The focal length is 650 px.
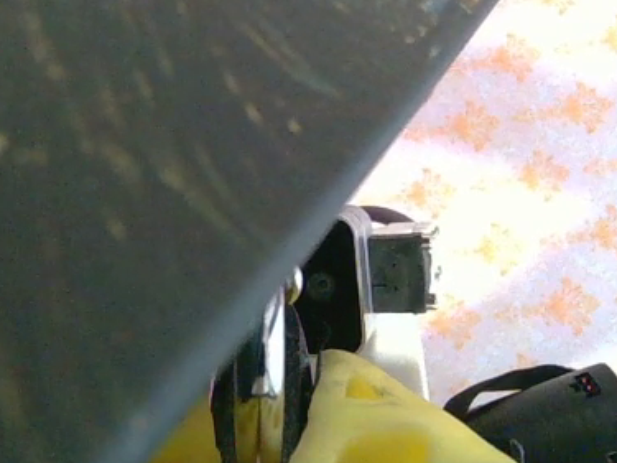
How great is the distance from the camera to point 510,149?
0.742 meters

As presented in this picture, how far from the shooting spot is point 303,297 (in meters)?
0.197

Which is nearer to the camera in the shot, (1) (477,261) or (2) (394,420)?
(2) (394,420)

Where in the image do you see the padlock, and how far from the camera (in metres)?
[298,374], 0.086 metres

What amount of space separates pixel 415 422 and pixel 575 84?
0.751 metres

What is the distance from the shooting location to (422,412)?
0.077 metres

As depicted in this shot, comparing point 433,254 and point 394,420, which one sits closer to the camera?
point 394,420

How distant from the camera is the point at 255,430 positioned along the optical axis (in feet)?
0.268

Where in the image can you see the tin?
(71, 102)

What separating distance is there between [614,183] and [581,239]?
2.83 inches

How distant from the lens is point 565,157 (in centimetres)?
73.5

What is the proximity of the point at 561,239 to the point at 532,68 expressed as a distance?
0.647ft

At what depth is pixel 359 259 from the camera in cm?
19.0

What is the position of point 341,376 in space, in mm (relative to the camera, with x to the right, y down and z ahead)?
(4, 18, 86)

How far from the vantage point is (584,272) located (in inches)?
28.37

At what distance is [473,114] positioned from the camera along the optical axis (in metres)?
0.750

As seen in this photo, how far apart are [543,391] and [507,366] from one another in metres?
0.483

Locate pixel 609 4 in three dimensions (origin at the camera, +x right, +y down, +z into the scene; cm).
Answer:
(34.5, -26.1, 74.5)
